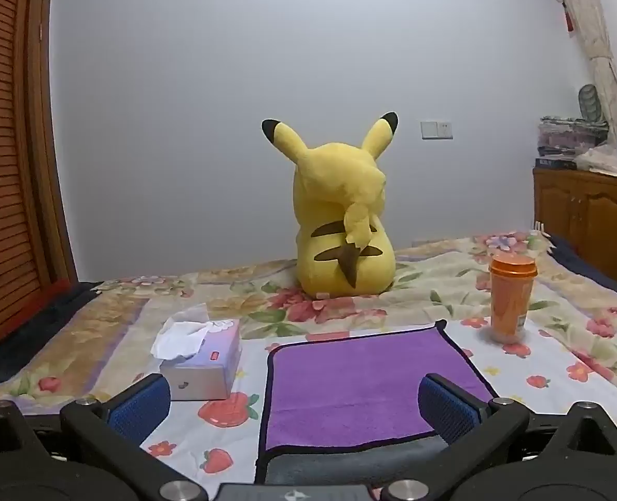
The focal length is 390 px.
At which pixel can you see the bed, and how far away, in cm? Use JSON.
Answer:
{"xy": [555, 375], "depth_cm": 45.7}

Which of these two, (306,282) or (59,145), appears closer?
(306,282)

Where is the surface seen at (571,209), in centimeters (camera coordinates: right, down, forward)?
(131.8, -24.0, 161.1)

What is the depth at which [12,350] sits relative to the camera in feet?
1.90

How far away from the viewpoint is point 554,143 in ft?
5.60

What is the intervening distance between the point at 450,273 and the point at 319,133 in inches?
43.64

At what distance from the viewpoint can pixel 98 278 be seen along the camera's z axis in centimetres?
192.1

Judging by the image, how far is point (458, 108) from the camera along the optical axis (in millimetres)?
1835

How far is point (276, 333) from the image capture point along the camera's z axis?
0.74 m

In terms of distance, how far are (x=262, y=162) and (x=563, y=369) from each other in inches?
64.05

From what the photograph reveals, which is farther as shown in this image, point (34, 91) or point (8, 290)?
point (34, 91)

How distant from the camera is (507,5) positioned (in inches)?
66.74

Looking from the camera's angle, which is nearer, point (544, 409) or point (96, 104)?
point (544, 409)

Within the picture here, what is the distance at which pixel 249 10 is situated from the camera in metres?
1.67

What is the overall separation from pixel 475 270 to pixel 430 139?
108.8cm

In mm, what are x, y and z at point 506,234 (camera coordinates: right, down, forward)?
(681, -69, 1210)

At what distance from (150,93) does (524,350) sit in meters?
1.91

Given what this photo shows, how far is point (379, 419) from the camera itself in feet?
1.38
